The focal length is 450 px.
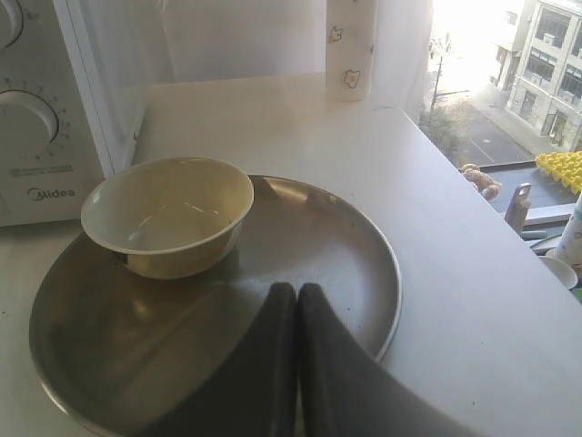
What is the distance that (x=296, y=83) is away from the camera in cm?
72.4

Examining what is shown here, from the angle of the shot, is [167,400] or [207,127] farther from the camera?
[207,127]

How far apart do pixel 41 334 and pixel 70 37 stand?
0.206 m

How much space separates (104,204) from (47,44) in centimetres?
12.6

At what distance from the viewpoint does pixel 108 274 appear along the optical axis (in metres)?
0.351

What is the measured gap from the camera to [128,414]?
259 mm

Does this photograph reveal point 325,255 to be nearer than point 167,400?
No

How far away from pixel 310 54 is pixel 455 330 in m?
0.607

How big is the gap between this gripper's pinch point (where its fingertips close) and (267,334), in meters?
0.032

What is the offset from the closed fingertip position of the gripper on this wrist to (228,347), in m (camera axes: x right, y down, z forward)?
(-0.040, 0.066, 0.179)

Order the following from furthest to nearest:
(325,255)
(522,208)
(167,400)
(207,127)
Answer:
(522,208) > (207,127) > (325,255) > (167,400)

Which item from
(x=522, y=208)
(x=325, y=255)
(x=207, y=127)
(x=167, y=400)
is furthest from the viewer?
(x=522, y=208)

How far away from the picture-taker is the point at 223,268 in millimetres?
361

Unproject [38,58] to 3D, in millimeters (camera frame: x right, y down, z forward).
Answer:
(-174, -98, 314)

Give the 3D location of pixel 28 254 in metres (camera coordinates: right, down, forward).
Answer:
(-0.219, 0.045, 0.380)

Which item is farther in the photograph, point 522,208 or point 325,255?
point 522,208

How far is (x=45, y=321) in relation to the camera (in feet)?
1.016

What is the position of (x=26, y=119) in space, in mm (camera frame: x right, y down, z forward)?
(-190, -58, 328)

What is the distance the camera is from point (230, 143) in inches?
21.49

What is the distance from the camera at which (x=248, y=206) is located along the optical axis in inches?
13.61

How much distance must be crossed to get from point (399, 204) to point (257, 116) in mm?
259

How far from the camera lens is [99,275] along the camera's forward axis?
0.350 meters

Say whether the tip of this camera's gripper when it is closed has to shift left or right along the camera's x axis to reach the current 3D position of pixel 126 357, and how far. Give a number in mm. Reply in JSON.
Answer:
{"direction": "left", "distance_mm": 105}

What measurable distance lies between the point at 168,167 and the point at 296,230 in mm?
126

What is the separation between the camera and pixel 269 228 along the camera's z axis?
0.402 m

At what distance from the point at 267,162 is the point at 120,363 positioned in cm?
27.6

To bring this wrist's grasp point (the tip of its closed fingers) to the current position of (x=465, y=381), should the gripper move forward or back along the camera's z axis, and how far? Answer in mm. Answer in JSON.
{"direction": "forward", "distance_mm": 159}
